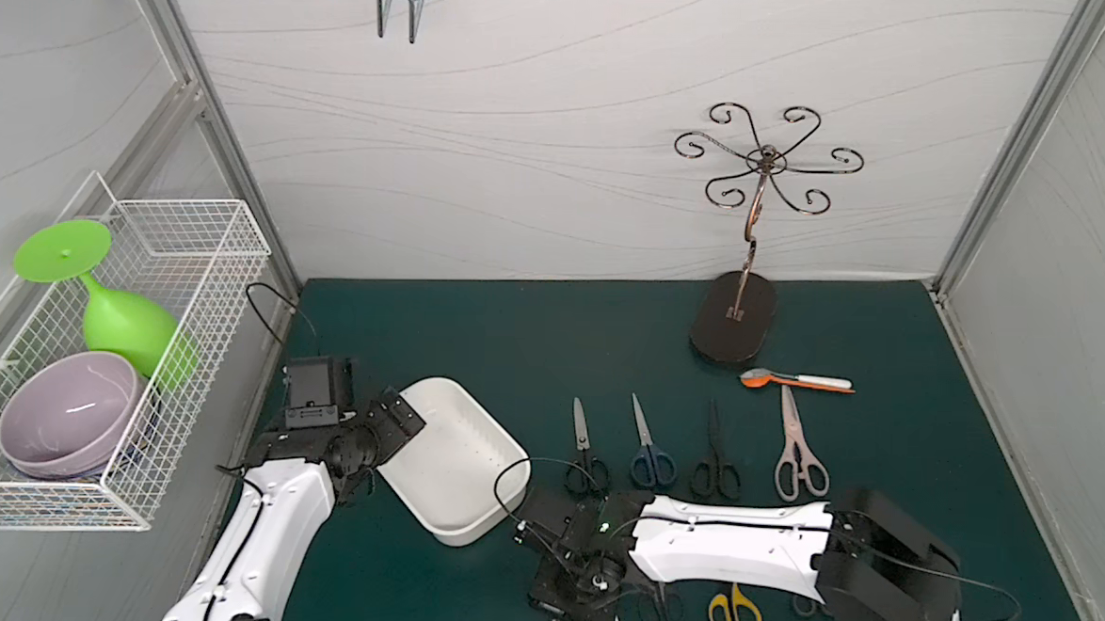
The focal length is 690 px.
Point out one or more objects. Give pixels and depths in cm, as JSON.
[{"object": "green plastic goblet", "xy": [144, 338], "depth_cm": 63.8}, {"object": "white wire basket", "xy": [118, 341], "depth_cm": 64.7}, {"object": "brown metal hook stand", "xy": [723, 330], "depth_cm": 117.0}]
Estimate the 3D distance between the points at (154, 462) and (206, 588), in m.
0.21
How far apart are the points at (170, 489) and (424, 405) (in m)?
0.41
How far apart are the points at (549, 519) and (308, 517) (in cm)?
23.0
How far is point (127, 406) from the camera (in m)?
0.59
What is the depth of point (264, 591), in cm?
46.8
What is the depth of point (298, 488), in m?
0.56
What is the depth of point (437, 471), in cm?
99.9
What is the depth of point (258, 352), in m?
1.17
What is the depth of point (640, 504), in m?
0.64
